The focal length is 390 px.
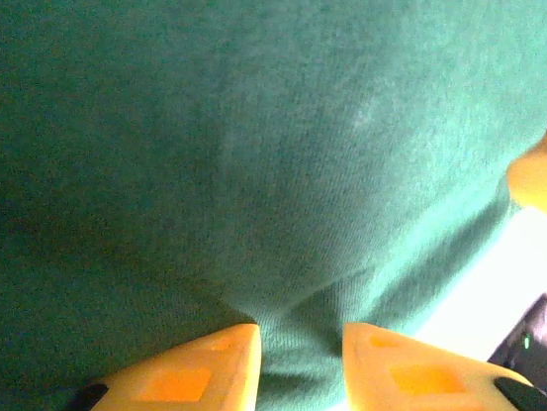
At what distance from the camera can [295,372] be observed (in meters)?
0.111

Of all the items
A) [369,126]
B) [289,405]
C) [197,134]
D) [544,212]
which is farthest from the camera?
[544,212]

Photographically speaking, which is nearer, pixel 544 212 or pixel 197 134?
pixel 197 134

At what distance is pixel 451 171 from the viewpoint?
0.392 ft

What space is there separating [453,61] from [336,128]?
0.138 ft

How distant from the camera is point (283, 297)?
0.323 feet

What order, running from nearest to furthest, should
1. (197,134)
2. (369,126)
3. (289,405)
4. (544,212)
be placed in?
(197,134) < (369,126) < (289,405) < (544,212)

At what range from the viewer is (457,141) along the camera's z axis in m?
0.115

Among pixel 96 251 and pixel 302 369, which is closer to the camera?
pixel 96 251

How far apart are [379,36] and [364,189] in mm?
37

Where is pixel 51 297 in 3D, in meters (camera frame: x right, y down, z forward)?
(-0.039, 0.016, 0.070)

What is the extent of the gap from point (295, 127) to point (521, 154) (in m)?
0.113

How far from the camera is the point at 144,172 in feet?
0.225

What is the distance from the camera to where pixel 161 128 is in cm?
6.7

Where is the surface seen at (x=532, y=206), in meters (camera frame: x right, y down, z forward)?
(0.101, 0.000, 0.145)

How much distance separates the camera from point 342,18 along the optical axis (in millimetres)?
75

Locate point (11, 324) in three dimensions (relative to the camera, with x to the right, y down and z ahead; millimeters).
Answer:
(-45, 20, 68)

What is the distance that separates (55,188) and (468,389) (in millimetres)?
73

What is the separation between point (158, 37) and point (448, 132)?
0.279ft

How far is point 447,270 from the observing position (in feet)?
0.451

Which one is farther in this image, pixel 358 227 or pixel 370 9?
pixel 358 227

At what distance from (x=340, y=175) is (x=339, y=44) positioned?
3.0 centimetres

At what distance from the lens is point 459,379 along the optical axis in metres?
0.063
